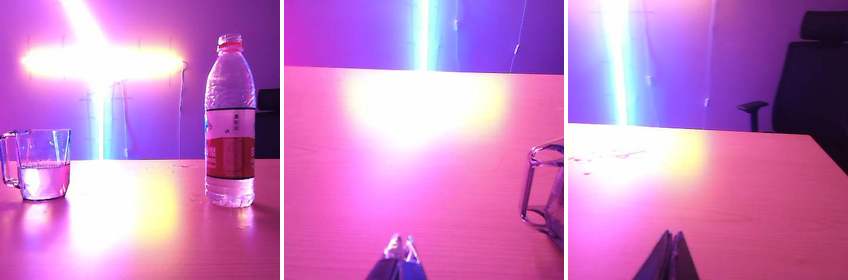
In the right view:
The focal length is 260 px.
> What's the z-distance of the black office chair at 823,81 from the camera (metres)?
1.363 metres from the camera.
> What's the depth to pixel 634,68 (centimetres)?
About 176.0 centimetres from the camera.
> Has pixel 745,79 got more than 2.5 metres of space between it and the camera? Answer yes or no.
no
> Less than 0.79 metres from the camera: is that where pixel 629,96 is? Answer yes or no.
no
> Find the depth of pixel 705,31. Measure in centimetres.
Roughly 166.8 centimetres.
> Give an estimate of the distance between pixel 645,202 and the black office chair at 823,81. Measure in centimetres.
Estimated: 123.0 centimetres.
